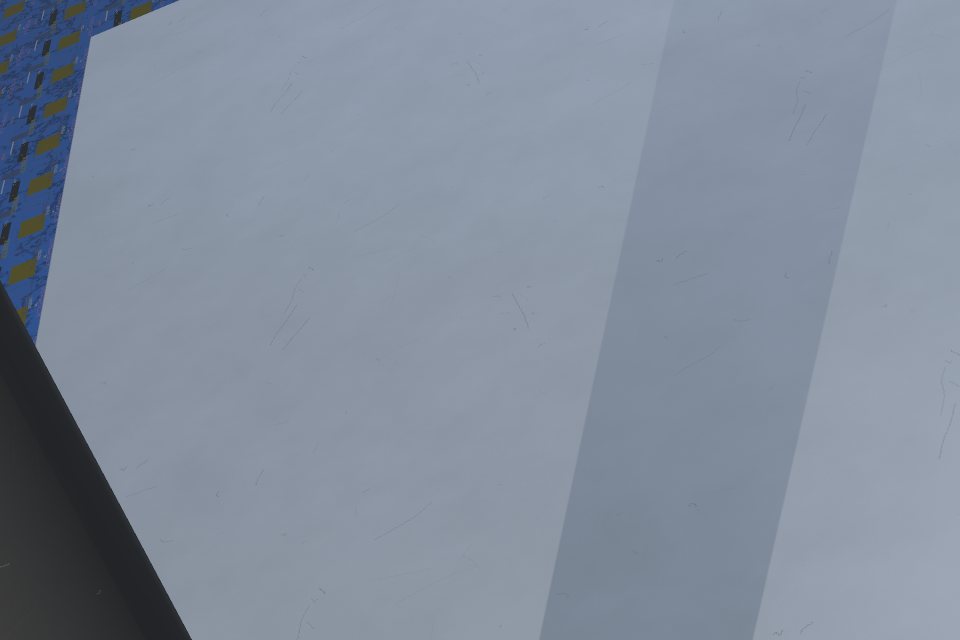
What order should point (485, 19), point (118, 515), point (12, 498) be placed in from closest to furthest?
point (12, 498) < point (118, 515) < point (485, 19)

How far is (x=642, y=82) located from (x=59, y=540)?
89.1 cm

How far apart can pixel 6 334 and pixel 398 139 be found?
3.058 feet

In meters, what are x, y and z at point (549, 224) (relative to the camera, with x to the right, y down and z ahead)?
(0.039, -0.054, 1.229)

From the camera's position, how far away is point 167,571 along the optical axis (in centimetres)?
109.1

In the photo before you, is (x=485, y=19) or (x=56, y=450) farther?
(x=485, y=19)

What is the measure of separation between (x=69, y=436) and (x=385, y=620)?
51.7cm

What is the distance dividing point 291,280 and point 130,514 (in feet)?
0.673

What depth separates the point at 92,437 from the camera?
1232 millimetres

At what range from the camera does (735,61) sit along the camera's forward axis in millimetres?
1303

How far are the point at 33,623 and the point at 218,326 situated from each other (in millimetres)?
809

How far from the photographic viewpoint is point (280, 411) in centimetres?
117.5

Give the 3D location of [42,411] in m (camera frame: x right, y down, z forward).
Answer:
(-0.096, 0.020, 0.478)

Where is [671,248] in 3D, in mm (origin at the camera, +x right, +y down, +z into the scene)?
(102, -38, 1157)

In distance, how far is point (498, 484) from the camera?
41.02 inches

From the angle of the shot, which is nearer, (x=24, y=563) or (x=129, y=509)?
(x=24, y=563)

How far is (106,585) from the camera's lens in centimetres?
49.0

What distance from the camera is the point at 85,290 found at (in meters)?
1.391

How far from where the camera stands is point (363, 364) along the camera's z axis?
118.2 cm

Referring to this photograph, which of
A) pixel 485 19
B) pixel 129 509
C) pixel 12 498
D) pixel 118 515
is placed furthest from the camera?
pixel 485 19

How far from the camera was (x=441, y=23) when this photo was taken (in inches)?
59.81

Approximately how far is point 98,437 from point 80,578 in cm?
75.6
